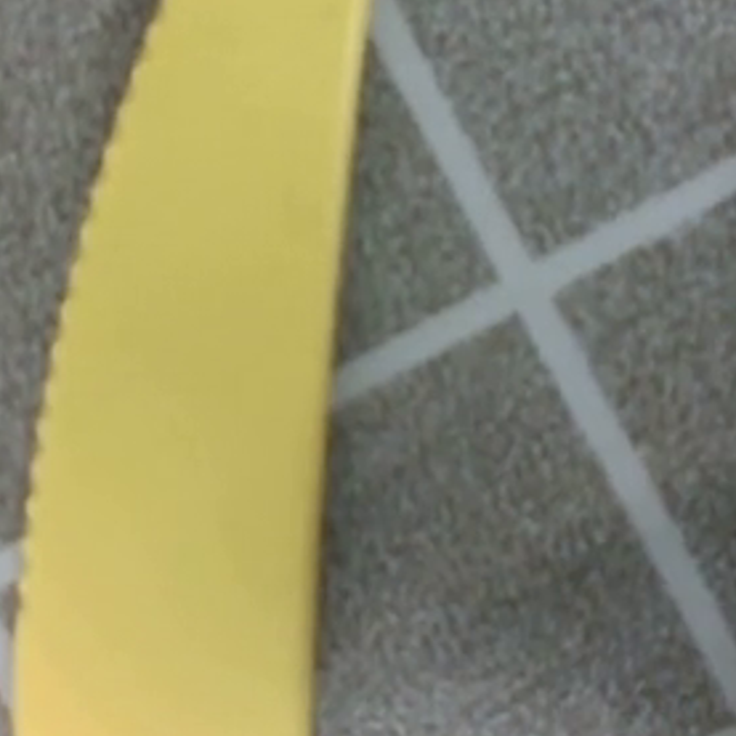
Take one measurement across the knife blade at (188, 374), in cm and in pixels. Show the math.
True size ≈ 2.1 cm
Edges: (51, 365), (329, 385)
Size in the image = sqrt((329 - 51)^2 + (385 - 365)^2) = 279 px
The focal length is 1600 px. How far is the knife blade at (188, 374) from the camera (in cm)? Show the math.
Distance from the camera = focal length * true size / size in the image = 1600 * 2.1 / 279 = 12.0 cm
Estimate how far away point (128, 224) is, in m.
0.119
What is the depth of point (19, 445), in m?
0.127
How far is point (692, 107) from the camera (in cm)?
12.1
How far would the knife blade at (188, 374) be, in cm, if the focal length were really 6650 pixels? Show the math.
Distance from the camera = focal length * true size / size in the image = 6650 * 2.1 / 279 = 50.1 cm
